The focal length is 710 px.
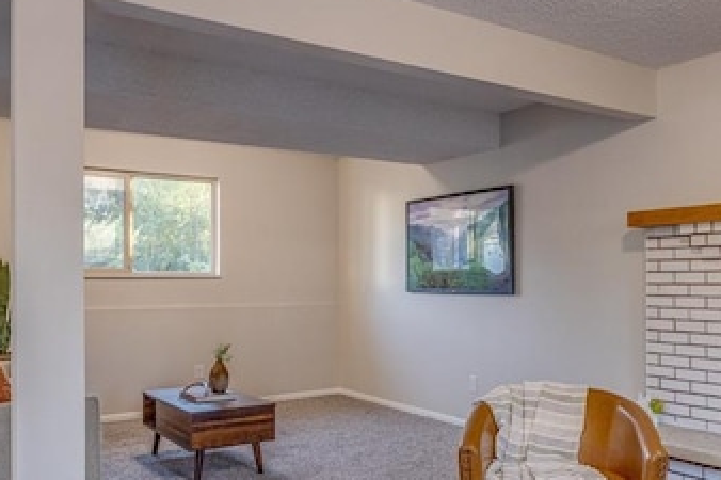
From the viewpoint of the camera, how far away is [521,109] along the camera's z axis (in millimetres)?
5085

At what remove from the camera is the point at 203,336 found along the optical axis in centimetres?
665

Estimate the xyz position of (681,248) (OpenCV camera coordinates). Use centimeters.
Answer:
(174, 4, 367)

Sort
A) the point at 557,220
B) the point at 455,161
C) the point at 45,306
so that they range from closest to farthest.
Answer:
the point at 45,306 < the point at 557,220 < the point at 455,161

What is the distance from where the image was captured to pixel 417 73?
129 inches

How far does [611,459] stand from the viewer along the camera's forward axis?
2623 mm

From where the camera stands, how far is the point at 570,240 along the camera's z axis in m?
4.57

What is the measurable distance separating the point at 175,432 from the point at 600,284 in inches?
107

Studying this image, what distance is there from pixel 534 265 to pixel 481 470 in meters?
2.62

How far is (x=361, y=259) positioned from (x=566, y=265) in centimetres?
279

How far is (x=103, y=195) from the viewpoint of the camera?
639 centimetres

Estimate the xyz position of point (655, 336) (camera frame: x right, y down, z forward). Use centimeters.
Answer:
(166, 54, 379)

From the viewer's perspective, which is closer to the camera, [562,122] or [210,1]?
[210,1]

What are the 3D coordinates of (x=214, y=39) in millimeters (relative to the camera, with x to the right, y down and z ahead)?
(-692, -964, 3729)

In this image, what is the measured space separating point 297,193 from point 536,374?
3.33m

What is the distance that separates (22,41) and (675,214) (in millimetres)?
2974

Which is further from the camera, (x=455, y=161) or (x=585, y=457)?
(x=455, y=161)

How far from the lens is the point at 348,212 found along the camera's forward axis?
7.27 meters

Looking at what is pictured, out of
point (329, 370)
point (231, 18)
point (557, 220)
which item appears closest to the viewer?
point (231, 18)

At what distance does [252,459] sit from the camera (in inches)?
179

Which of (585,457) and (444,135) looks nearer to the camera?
(585,457)

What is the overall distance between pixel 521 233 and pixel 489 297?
23.3 inches

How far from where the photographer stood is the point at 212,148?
6858mm
